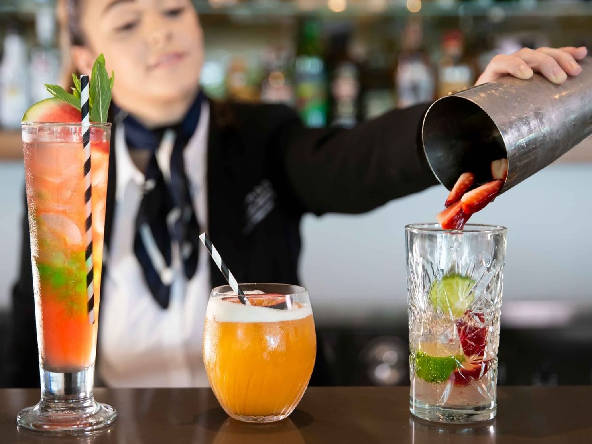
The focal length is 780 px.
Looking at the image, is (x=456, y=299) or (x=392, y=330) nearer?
(x=456, y=299)

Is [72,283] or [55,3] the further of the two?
[55,3]

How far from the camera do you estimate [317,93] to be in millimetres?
2249

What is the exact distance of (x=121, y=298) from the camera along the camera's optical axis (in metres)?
1.67

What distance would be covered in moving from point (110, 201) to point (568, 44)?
1.48 metres

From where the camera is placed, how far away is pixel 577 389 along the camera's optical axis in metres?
0.86

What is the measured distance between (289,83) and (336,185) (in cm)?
81

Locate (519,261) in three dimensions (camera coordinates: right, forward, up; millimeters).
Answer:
(763, 2694, -134)

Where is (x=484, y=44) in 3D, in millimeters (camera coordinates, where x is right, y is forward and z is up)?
(555, 2315, 522)

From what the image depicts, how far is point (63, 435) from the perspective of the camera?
27.1 inches

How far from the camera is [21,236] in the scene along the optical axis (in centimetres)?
170

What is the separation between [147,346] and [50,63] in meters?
0.96

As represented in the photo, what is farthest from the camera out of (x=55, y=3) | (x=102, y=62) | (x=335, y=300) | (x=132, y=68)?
(x=335, y=300)

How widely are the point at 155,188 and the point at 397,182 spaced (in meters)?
0.64

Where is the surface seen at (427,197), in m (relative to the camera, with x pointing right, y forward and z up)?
(0.44, 2.62, 0.08)

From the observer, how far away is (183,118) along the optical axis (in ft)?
5.78

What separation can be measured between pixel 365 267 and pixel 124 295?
118 centimetres

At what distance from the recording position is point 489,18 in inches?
89.1

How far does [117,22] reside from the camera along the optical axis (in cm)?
168

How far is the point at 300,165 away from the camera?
1646 mm

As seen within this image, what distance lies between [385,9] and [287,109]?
1.85 ft

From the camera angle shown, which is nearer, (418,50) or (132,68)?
(132,68)

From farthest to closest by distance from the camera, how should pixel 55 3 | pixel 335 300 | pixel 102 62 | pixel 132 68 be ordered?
pixel 335 300, pixel 55 3, pixel 132 68, pixel 102 62
